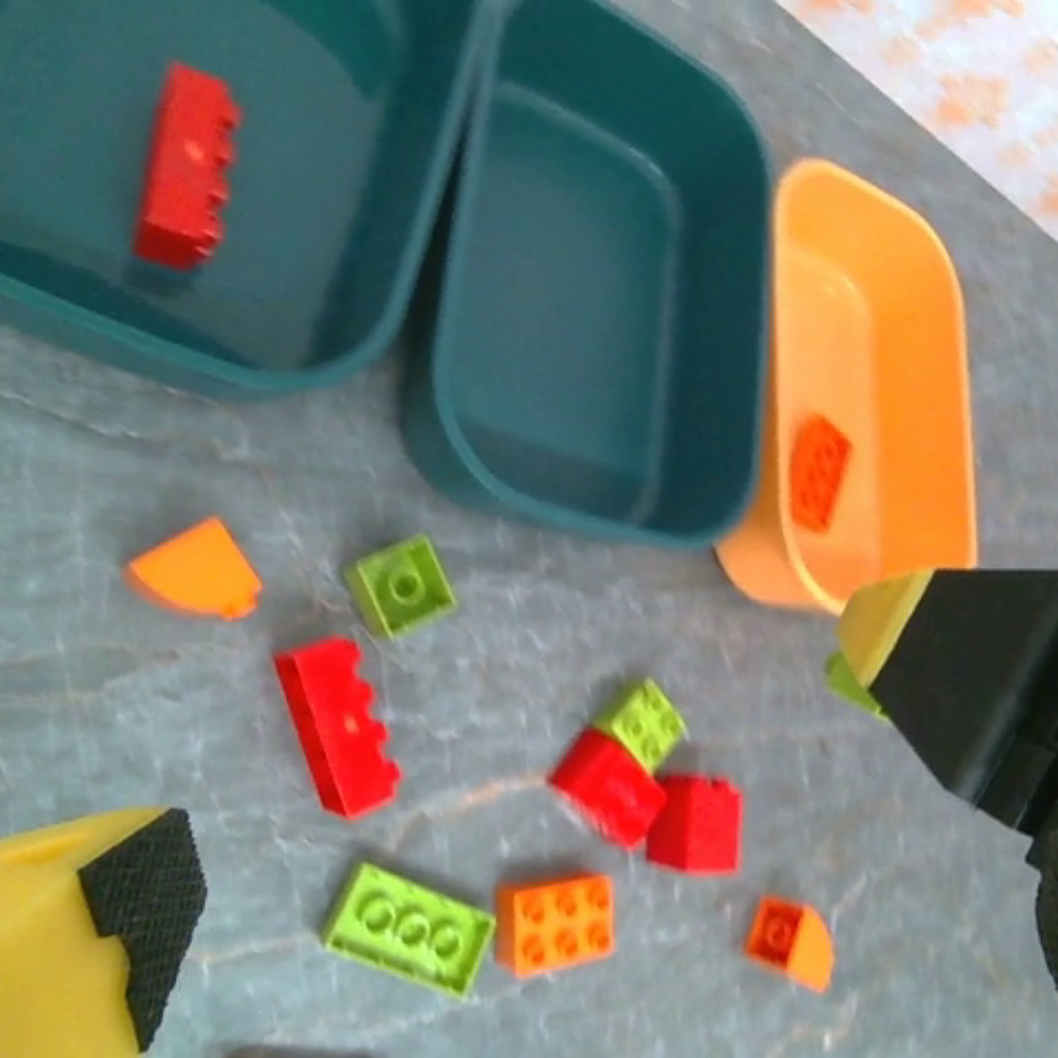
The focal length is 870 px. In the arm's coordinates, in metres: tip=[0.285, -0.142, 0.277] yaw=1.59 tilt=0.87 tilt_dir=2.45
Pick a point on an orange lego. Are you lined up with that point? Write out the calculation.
Orange lego: pixel (818, 472)
Where the gripper would land if lowered straight down: (164, 737)
Error right in the image ≈ 0.333 m
Error up in the image ≈ 0.136 m
Image right, in the arm's axes = (cos(yaw), sin(yaw)) = (cos(1.59), sin(1.59)) = (-0.019, 1.000)
Image up, in the arm's axes = (-sin(yaw), cos(yaw)) = (-1.000, -0.019)
Move = error right * image right + error up * image up = 0.333 * (-0.019, 1.000) + 0.136 * (-1.000, -0.019) = (-0.142, 0.330) m
New position = tip + move = (0.285, -0.142) + (-0.142, 0.330) = (0.143, 0.188) m
Length of the move = sqrt((-0.142)^2 + 0.330^2) = 0.359 m
Lined up (within 0.02 m)? 0.359 >= 0.02, so no
